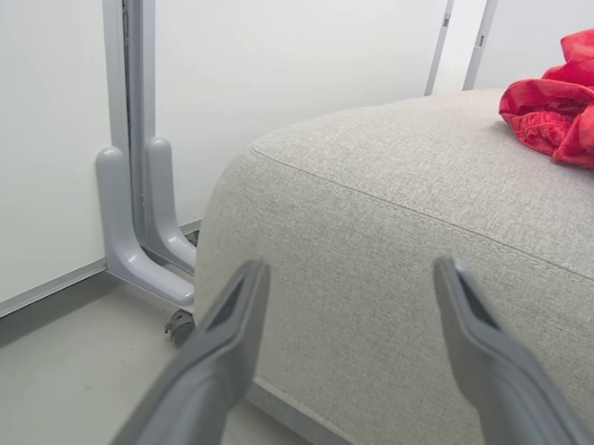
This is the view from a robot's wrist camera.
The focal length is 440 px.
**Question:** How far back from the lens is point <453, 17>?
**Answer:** approximately 135.7 centimeters

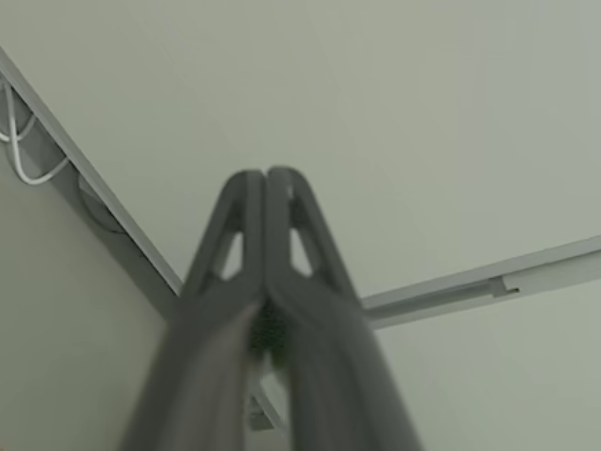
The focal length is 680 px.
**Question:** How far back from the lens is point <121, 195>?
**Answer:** approximately 85.8 centimeters

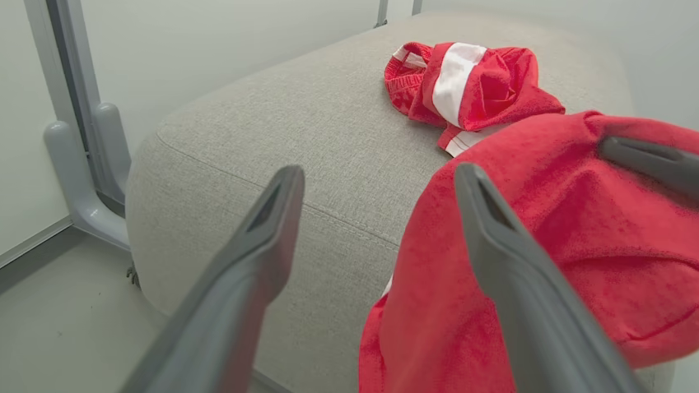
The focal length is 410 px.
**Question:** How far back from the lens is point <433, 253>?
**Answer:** approximately 19.9 centimeters

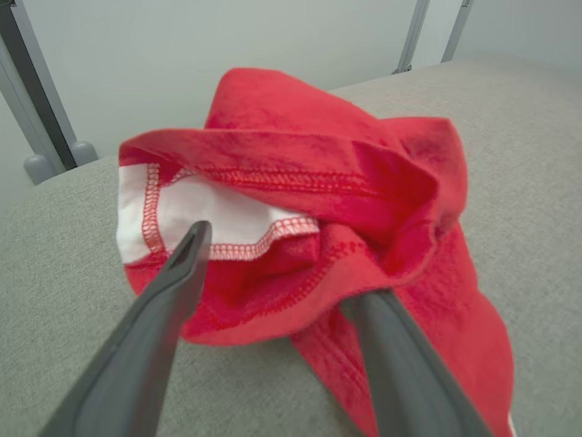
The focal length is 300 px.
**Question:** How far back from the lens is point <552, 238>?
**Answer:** approximately 24.5 centimeters

